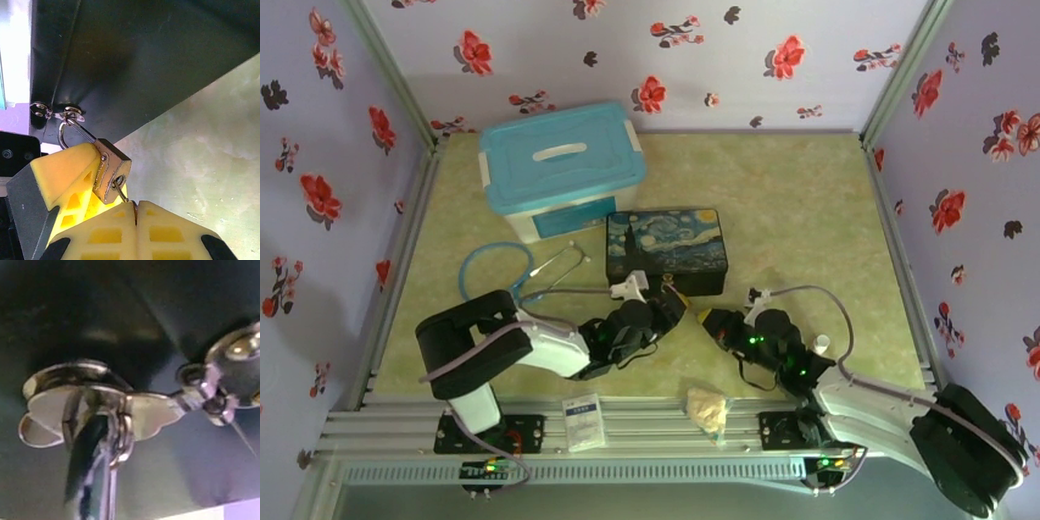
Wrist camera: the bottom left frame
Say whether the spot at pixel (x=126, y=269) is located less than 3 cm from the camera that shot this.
no
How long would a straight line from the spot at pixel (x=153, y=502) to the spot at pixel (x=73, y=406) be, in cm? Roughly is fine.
8 cm
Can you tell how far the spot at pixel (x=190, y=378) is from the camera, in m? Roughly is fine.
0.07 m
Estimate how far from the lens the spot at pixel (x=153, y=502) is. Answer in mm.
143 mm
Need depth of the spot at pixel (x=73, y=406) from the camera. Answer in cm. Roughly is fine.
7 cm
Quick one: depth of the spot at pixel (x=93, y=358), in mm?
66 mm
